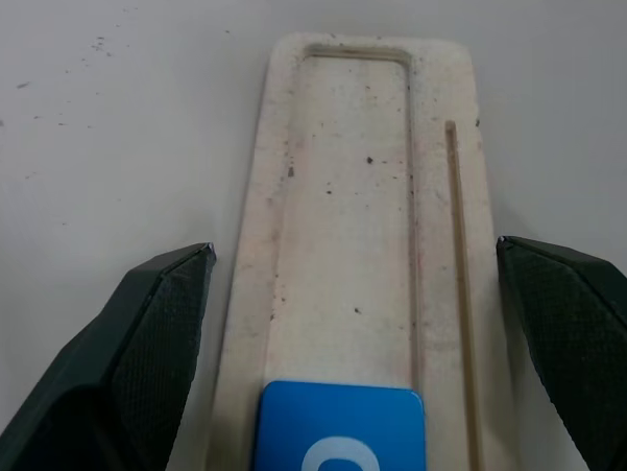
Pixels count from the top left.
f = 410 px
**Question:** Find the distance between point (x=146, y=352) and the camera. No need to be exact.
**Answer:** 3 in.

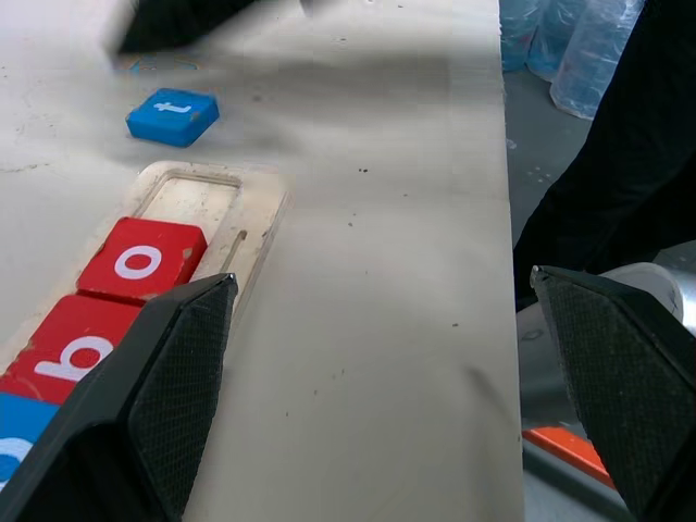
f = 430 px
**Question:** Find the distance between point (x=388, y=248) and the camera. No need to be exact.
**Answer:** 6 in.

